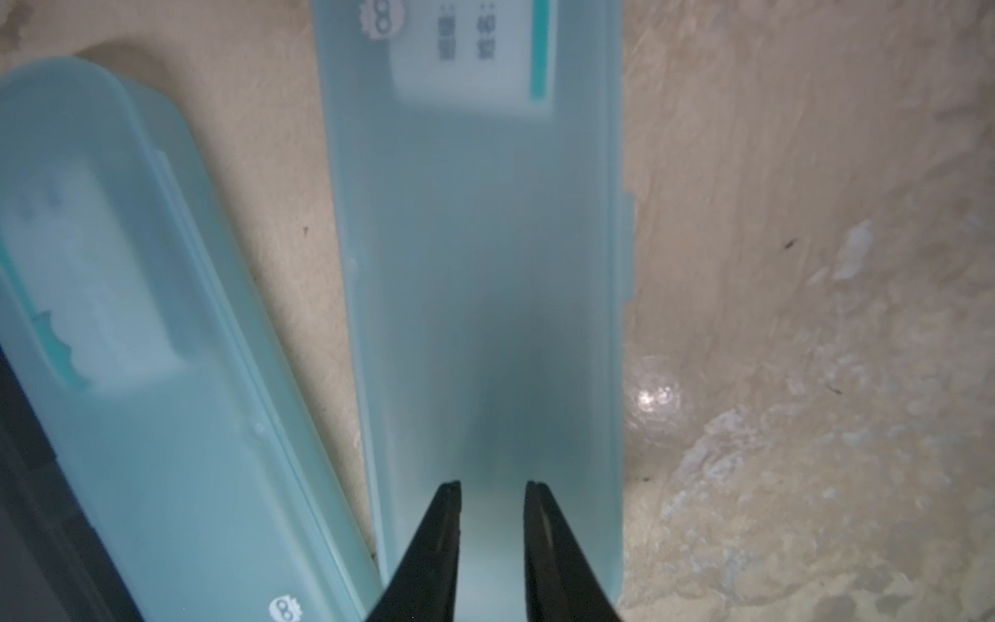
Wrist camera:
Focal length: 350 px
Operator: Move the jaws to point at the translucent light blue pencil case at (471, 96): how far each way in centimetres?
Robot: Left 0.7 centimetres and up 9.4 centimetres.
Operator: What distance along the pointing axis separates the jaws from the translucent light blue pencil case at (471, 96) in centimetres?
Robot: 5.0 centimetres.
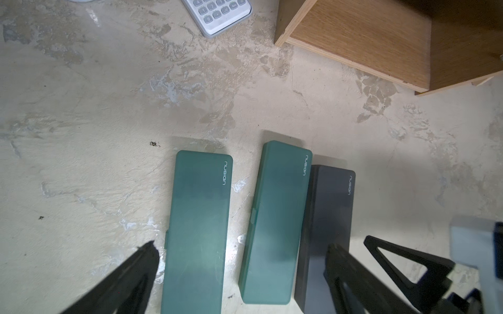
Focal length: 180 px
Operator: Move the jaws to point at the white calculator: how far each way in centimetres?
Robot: Left 3.6 centimetres and up 13.4 centimetres.
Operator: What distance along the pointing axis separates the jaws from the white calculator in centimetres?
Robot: 21.6 centimetres.
